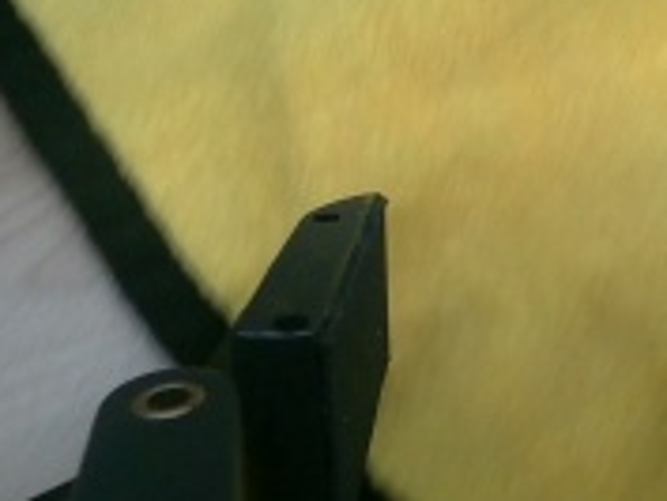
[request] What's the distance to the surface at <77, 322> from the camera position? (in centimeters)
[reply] 13.1 centimeters
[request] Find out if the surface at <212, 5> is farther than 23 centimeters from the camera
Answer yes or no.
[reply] No
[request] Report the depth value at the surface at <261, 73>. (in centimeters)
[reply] 14.4 centimeters
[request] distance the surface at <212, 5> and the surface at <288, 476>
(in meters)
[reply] 0.102 meters
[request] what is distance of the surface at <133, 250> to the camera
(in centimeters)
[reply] 13.5 centimeters
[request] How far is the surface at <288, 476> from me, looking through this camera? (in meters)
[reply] 0.076 meters
